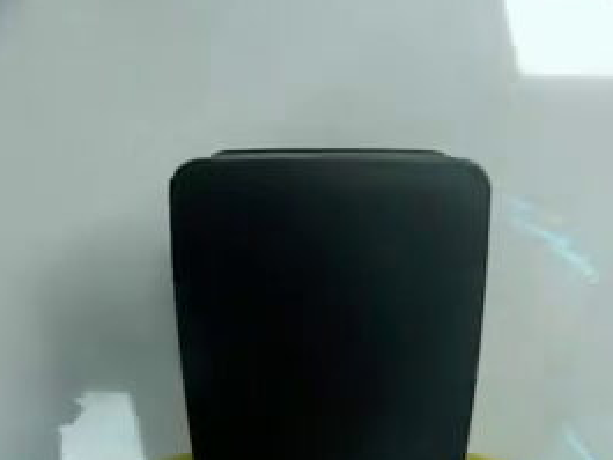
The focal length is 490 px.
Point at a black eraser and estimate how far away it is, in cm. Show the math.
Location: (331, 364)
Endpoints: (186, 401), (473, 401)
Size in the image = 473 - 186 = 287 px
Physical size ≈ 5.0 cm
Depth = focal length × physical size / size in the image = 490 × 5.0 / 287 = 8.5 cm
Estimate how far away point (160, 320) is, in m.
0.11
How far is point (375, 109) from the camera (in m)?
0.10
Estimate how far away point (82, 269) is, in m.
0.11
